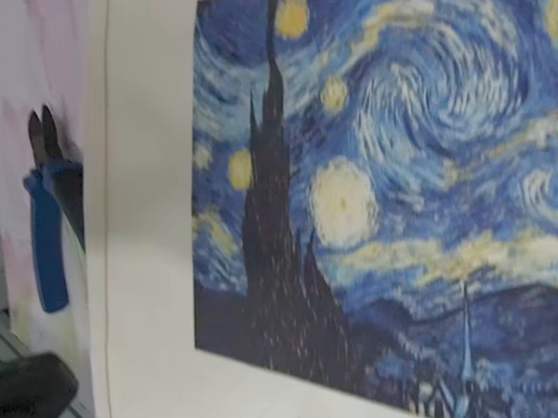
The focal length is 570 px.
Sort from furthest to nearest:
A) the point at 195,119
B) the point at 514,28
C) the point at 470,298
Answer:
the point at 195,119 → the point at 470,298 → the point at 514,28

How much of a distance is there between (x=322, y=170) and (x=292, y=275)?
42 mm

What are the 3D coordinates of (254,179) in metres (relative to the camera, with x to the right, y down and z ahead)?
(-0.008, -0.012, 0.233)

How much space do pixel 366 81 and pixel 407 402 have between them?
0.103 meters

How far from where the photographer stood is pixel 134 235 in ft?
0.942

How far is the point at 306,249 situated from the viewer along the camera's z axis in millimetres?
219

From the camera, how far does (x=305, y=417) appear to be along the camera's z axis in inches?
9.12

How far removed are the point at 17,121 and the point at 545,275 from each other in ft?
1.546

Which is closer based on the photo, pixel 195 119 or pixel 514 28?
pixel 514 28

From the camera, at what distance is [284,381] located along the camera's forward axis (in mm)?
235

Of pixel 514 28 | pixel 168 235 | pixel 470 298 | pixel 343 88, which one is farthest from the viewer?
pixel 168 235

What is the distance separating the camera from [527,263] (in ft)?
0.515

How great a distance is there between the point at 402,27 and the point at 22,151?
42.5 cm

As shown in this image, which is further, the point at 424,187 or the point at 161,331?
the point at 161,331

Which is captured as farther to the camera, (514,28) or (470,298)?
(470,298)

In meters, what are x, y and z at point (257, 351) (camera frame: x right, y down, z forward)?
(-0.006, 0.052, 0.244)

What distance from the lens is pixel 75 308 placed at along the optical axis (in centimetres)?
49.6

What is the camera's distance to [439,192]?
0.573ft

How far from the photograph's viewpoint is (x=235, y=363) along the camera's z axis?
25.3 centimetres

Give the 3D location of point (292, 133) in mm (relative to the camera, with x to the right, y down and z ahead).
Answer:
(6, -27, 216)

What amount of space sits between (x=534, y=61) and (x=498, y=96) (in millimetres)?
14

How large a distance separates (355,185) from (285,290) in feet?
0.175

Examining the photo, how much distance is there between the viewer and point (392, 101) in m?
0.182
